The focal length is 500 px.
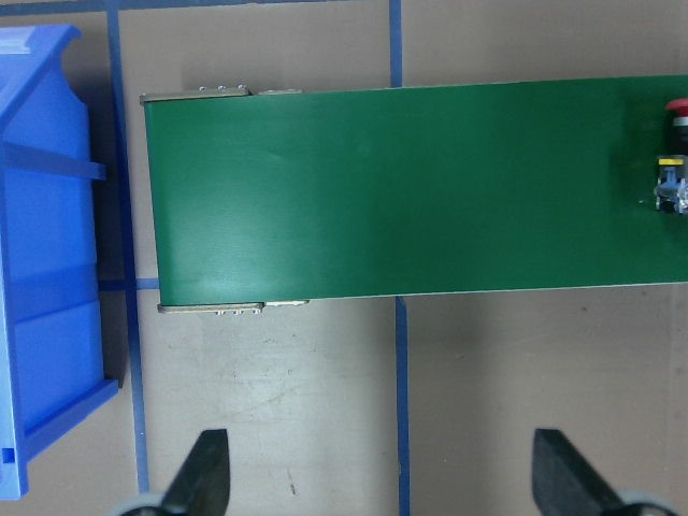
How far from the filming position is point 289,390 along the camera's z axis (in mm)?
446

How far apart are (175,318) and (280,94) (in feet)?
0.712

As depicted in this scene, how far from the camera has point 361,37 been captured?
0.418 meters

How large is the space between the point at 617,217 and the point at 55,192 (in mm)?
412

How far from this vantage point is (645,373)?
440 millimetres

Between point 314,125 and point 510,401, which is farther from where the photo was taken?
point 510,401

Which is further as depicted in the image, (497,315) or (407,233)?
(497,315)

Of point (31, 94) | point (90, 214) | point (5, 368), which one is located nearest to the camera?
point (5, 368)

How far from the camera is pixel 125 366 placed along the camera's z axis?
0.446 m

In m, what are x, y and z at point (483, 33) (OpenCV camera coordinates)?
(0.114, -0.189, 0.417)

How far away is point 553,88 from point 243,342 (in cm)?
32.0

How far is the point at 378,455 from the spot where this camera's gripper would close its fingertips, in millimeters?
313

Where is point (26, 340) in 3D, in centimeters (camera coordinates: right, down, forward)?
(-21.4, 5.4, 33.2)

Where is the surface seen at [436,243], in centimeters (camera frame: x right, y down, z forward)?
(6.6, -1.2, 36.3)

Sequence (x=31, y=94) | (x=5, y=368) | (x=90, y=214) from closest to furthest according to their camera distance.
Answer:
(x=5, y=368), (x=31, y=94), (x=90, y=214)

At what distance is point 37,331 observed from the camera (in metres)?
0.345

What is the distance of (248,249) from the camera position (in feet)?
1.197

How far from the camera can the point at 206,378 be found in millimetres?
446

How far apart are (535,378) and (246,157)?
310 mm

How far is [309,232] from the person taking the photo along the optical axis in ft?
1.194

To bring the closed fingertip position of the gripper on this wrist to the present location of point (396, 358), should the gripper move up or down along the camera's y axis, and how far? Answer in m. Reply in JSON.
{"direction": "down", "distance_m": 0.030}

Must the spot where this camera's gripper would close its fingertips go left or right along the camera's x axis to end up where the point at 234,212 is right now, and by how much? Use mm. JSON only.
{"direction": "left", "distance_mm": 94}

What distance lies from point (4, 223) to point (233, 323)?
0.192 m

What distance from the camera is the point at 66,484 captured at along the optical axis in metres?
0.456

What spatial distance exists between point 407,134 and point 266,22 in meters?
0.168

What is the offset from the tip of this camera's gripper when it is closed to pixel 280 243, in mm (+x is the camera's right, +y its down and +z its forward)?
(-61, -70, 204)
